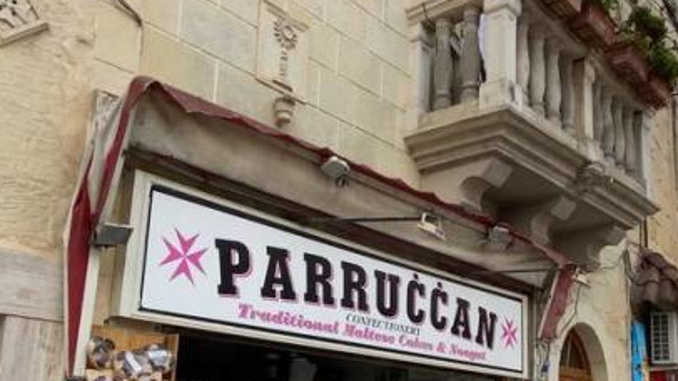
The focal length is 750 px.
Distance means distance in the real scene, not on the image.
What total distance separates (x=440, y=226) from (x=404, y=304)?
0.81m

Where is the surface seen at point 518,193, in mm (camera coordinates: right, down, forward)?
(1908, 38, 7794)

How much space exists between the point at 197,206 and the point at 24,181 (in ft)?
3.45

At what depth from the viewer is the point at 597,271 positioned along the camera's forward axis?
31.3 feet

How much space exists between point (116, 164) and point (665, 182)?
11.6 m

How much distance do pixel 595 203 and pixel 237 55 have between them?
4.41m

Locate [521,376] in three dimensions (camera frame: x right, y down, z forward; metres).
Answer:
(1.93, 1.96, 7.56)

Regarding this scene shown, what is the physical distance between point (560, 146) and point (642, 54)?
2.36 metres

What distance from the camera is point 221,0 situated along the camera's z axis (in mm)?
5779

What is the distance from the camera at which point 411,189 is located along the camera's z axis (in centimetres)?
617

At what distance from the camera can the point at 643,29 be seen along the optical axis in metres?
9.27

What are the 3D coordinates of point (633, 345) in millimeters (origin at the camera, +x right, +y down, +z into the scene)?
(4292, 2245, 10387)

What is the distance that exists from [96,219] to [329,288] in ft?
6.29

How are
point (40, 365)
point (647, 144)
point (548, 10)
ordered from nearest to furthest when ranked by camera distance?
1. point (40, 365)
2. point (548, 10)
3. point (647, 144)

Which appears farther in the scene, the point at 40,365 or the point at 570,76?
the point at 570,76

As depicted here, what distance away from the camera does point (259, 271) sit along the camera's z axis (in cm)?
514

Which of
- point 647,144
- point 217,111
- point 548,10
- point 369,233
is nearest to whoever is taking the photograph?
point 217,111

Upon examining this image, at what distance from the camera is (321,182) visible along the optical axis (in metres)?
5.62

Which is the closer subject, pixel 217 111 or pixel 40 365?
pixel 40 365

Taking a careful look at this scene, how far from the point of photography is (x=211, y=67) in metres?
5.56

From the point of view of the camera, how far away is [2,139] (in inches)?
167

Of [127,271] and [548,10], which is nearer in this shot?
[127,271]

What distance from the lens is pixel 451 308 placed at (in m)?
6.80
